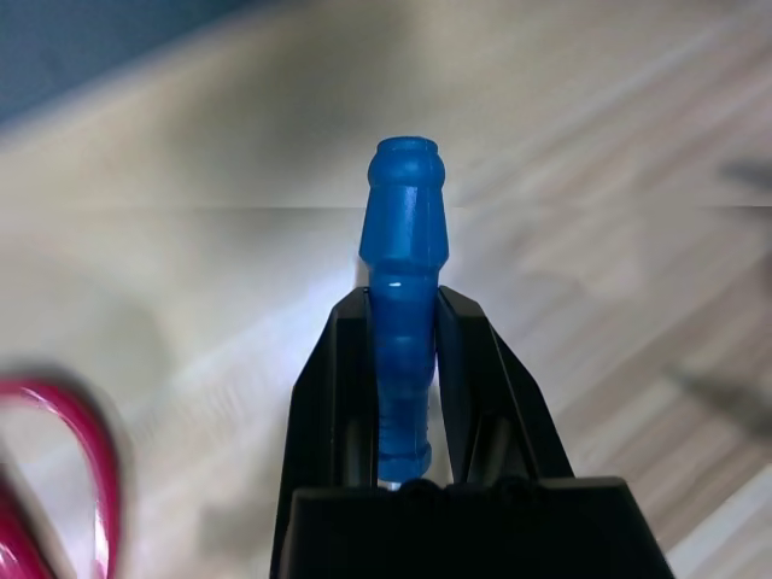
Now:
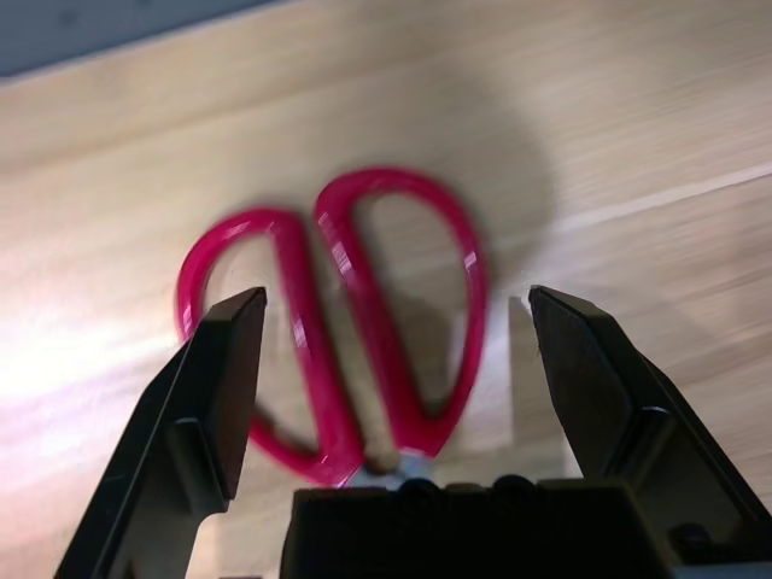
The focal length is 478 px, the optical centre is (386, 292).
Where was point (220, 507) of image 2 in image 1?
on the gripper
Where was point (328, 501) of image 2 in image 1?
on the gripper
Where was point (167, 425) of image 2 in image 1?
on the gripper
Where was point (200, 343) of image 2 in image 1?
on the gripper
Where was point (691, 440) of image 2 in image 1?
on the gripper
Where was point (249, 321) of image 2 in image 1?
on the gripper
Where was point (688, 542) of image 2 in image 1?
on the gripper
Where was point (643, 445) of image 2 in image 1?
on the gripper
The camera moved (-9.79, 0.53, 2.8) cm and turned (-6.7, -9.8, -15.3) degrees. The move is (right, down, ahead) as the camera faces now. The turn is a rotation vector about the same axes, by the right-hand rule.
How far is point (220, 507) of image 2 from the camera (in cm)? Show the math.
In image 1: it moves with the camera, so can't triangulate
Depth by eye ≈ 9.5 cm
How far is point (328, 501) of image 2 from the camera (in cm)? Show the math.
In image 1: it moves with the camera, so can't triangulate
Depth by eye ≈ 6.2 cm
